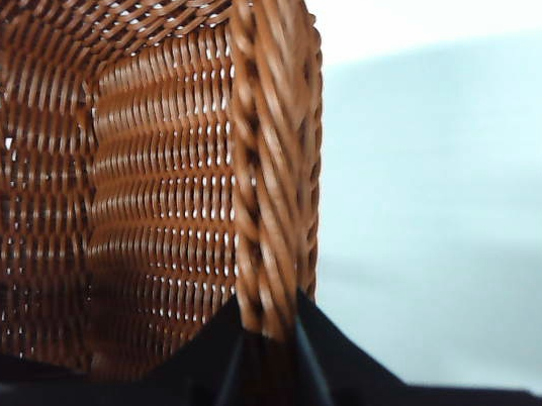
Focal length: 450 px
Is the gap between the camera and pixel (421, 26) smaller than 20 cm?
no

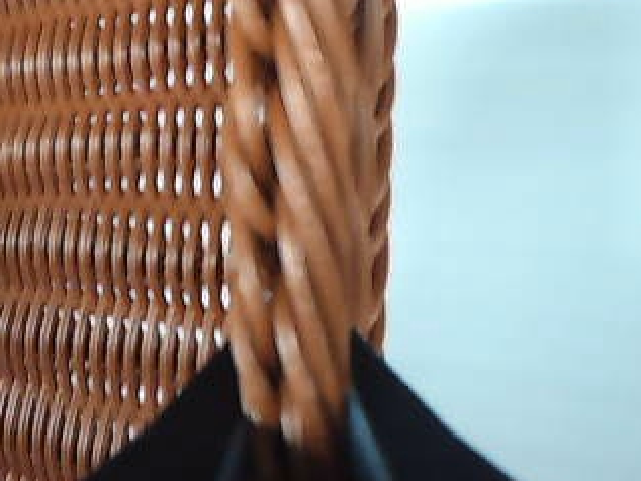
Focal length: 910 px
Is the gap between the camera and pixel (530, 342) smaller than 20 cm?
no

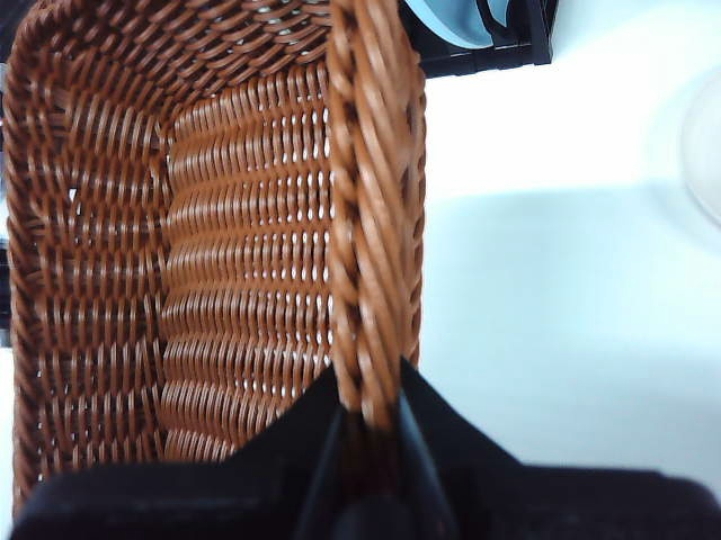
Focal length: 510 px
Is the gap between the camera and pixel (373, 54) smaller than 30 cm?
yes

